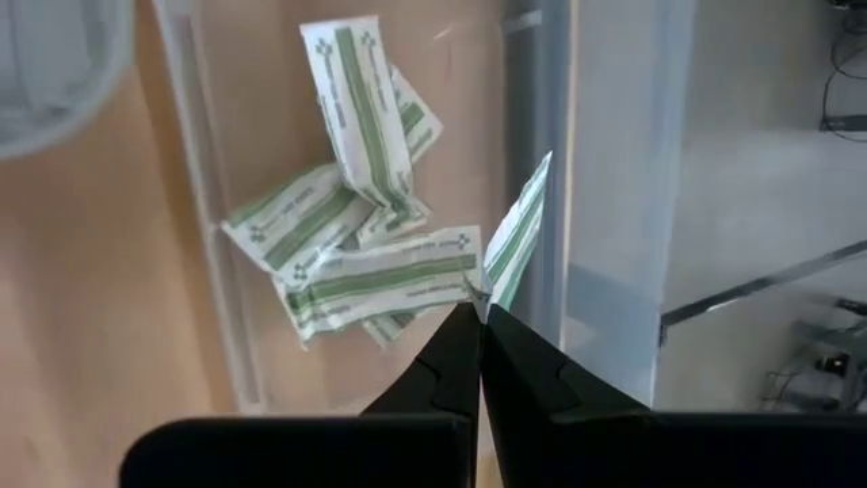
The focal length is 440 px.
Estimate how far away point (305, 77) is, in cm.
15.6
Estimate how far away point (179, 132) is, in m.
0.140
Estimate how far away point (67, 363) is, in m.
0.139
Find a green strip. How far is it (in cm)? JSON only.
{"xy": [366, 283], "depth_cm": 17.6}
